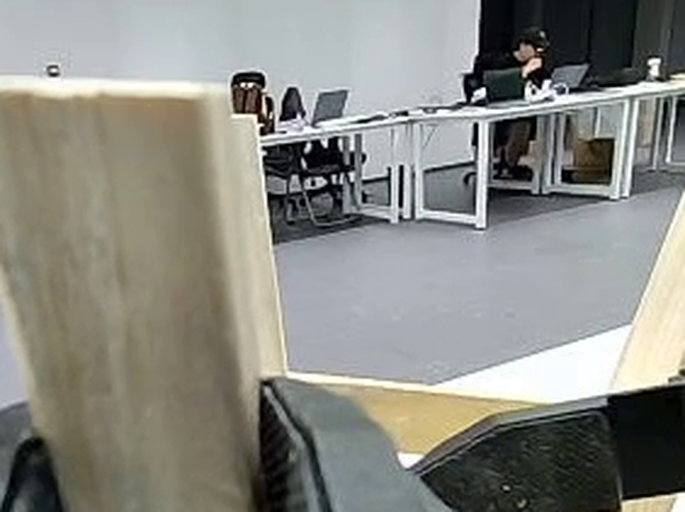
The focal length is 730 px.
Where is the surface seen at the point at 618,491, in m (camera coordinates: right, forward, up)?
(0.064, 0.179, -0.056)

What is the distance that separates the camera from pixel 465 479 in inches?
6.69

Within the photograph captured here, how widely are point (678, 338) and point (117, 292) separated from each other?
0.689 ft

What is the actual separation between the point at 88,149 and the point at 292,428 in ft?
0.11

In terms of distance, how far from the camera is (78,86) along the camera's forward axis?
0.224ft

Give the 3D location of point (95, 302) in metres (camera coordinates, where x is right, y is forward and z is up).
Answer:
(-0.024, 0.071, -0.004)

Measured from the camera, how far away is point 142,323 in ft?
0.24

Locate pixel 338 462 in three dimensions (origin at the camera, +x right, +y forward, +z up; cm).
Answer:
(0.0, 6.9, -2.0)

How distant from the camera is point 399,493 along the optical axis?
0.07 meters

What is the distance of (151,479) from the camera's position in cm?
7.4

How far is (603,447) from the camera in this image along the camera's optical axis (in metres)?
0.18

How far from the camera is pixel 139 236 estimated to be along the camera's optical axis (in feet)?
0.23

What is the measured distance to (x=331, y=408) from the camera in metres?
0.08

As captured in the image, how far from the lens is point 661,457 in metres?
0.18
